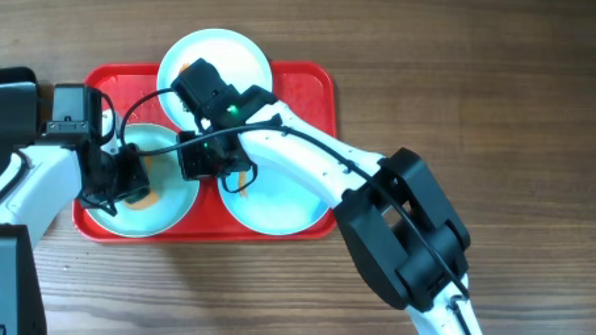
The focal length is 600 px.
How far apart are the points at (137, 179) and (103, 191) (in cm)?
5.3
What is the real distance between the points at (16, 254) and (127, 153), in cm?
38.9
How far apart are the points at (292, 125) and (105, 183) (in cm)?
28.1
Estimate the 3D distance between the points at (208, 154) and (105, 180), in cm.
13.8
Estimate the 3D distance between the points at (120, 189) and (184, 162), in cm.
9.5
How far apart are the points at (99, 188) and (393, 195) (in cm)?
38.9
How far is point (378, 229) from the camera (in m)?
0.515
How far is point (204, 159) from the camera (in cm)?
82.1
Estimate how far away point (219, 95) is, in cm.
73.1
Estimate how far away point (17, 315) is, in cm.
44.7
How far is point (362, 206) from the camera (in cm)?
51.1
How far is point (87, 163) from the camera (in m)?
0.660
